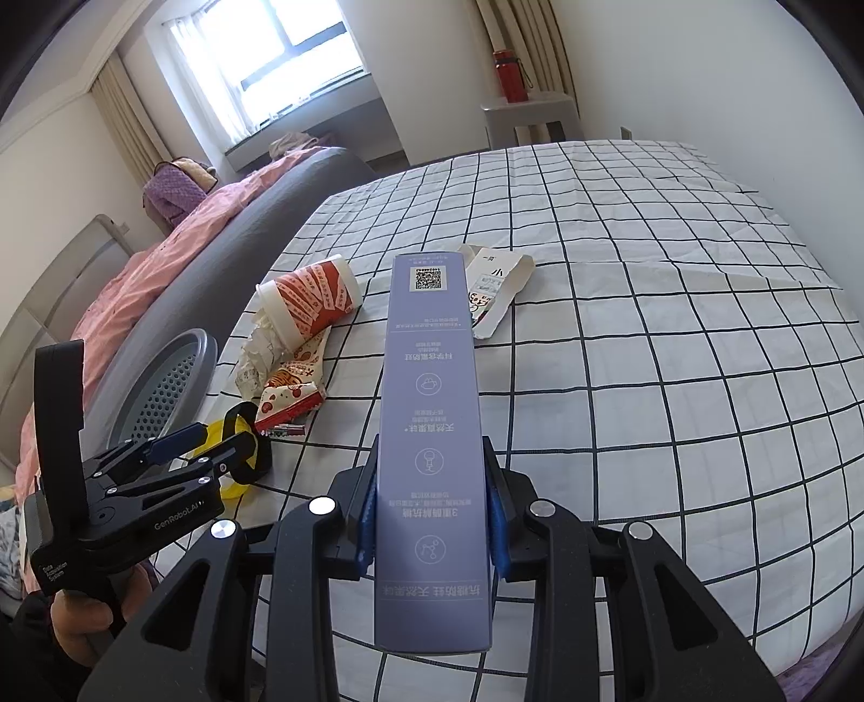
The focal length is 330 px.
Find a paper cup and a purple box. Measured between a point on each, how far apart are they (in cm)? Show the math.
Paper cup: at (304, 301), depth ≈ 25.4 cm
Purple box: at (430, 520), depth ≈ 8.5 cm
Offset across the image ≈ 14.0 cm
Depth offset = 25.4 - 8.5 = 16.9 cm
Distance = √(offset across the image² + depth offset²) = √(14.0² + 16.9²) = 21.9 cm
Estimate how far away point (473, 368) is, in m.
0.110
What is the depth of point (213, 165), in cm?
184.3
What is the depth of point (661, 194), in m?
0.281
